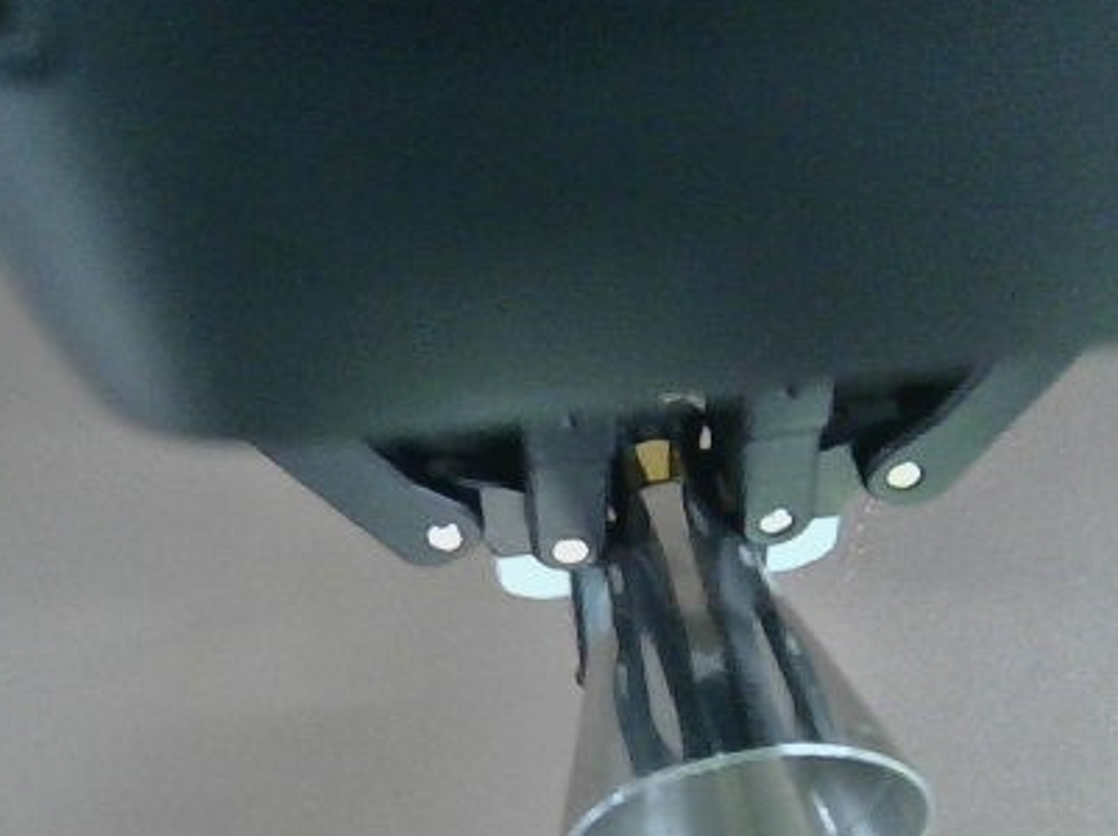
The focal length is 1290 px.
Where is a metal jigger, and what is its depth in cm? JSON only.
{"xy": [740, 792], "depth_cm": 18.2}
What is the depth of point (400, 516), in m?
0.164
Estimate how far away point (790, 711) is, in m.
0.149
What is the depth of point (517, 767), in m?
0.350
